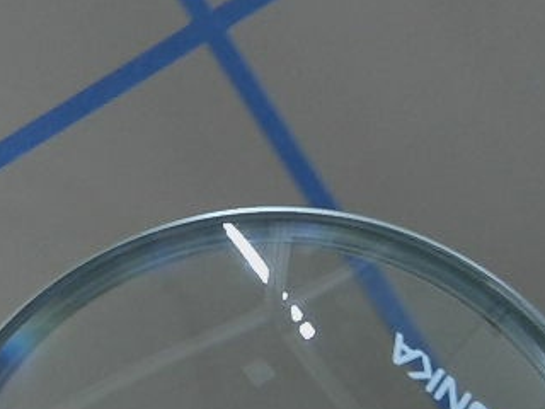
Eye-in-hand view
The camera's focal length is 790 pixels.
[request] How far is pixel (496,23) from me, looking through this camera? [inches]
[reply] 12.9 in or so.
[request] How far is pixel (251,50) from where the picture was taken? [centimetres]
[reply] 32.8 cm, roughly.
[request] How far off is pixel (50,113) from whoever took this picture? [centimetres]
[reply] I'd say 32.7 cm.
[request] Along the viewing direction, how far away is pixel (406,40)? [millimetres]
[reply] About 328 mm from the camera.
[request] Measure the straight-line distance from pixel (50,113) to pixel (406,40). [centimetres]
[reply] Roughly 15.0 cm in a straight line.
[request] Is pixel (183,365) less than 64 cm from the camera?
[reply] Yes
